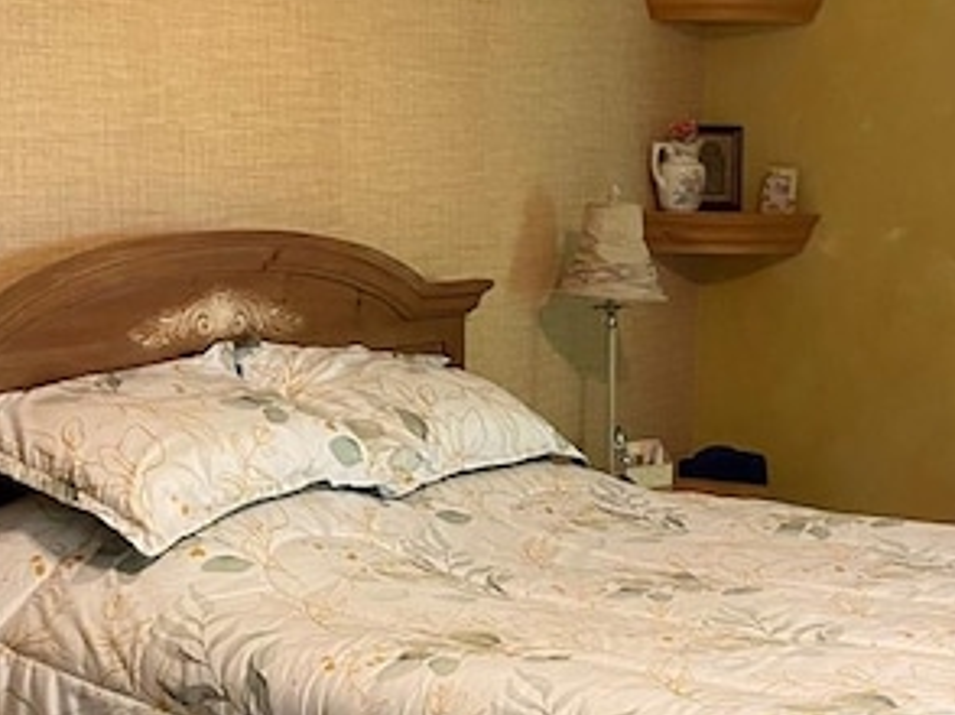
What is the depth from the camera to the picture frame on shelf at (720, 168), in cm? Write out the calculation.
Opposite edges: (720, 123), (720, 212)
Physical size across the view: about 22.2 cm
Size in the image = 212 - 123 = 89 px
Focal length: about 2030 px
Distance = focal length * physical size / size in the image = 2030 * 22.2 / 89 = 506.4 cm
